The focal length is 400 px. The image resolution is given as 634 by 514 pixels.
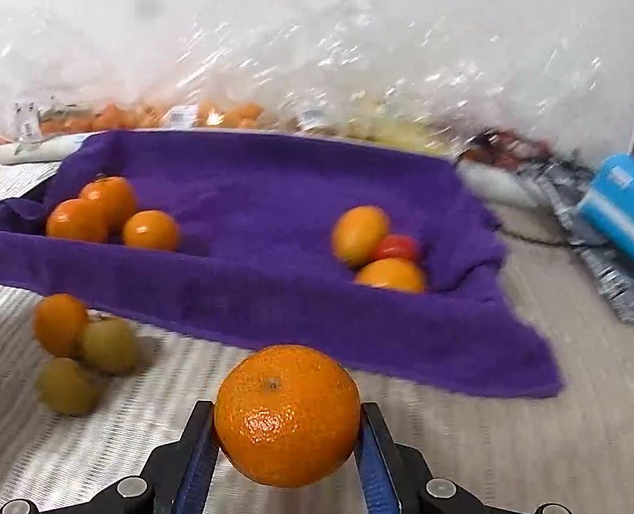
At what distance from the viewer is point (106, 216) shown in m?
0.239

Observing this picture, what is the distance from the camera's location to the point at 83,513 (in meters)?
0.060

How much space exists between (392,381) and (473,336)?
43mm

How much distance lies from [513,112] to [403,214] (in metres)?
0.260

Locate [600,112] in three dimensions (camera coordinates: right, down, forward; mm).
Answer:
(388, -212, 418)

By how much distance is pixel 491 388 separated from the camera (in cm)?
16.8

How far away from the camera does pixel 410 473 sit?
8.0cm

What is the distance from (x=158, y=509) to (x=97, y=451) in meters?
0.092

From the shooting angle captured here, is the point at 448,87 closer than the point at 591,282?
No

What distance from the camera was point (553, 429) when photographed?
0.152m

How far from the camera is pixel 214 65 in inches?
17.29

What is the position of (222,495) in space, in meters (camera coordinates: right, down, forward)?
(-0.033, 0.085, 0.122)

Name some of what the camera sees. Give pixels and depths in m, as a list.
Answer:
- orange mandarin [287,415]: 0.092 m

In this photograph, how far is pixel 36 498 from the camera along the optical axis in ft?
0.341

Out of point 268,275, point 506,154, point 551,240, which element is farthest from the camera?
point 506,154

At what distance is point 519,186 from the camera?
34.1 cm

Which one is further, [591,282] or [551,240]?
[551,240]

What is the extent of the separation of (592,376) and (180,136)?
1.268 ft
